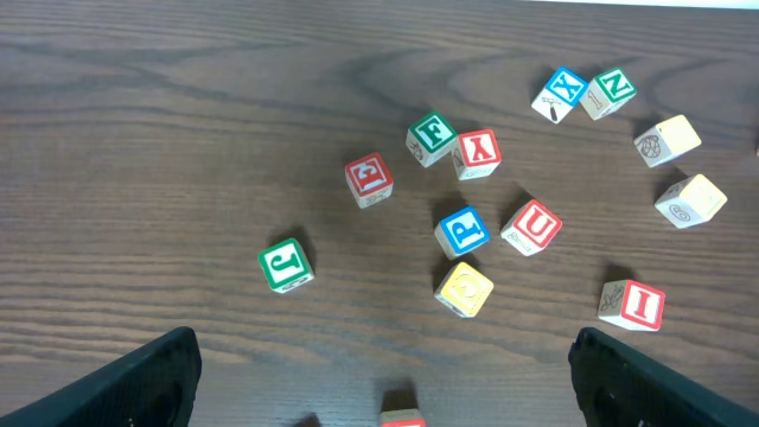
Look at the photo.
Which side of the frame should the arm head for if it wants to touch the block near (631, 307): right or left?
right
Which piece, left or right, would the green-edged cube near (288, 272) land in if the picture were sliced top to bottom at a point between the green-edged cube near (288, 272) and the block near (631, 307)?
left
